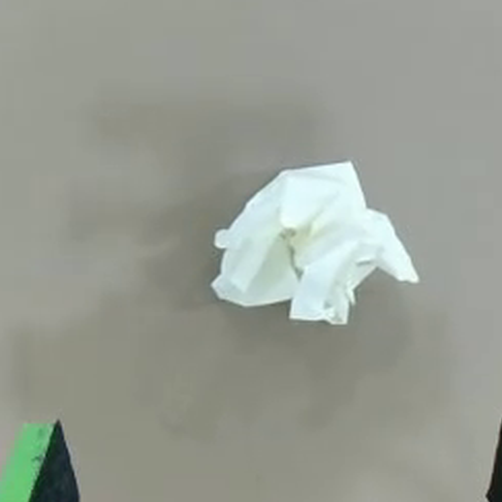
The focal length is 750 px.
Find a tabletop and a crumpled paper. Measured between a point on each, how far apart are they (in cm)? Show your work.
Tabletop: at (48, 23), depth ≈ 26.0 cm
Crumpled paper: at (315, 244), depth ≈ 24.5 cm
Gap across the image ≈ 12.6 cm
Depth gap = 26.0 - 24.5 = 1.5 cm
Total distance = sqrt(gap across the image^2 + depth gap^2) = sqrt(12.6^2 + 1.5^2) = 12.7 cm
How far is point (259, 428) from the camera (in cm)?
26.5
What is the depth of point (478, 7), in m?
0.28
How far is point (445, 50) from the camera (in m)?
0.28
